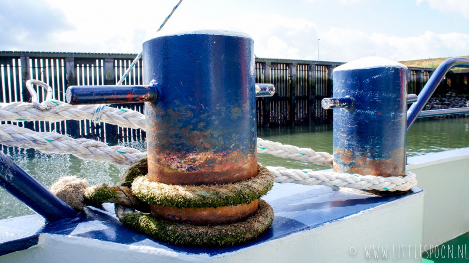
Input: Is the rope eyelet ring small enough across to fit a 1 in opening? True or false?
Output: False.
Input: Out of the rusty bollard at (x=195, y=115) and the rope eyelet ring, which is closer in?
Output: rusty bollard
Input: The mossy rope coil — depth (inches)?
Output: 37.9
Input: Longest side of the mossy rope coil — how long (inches)?
Output: 17.1
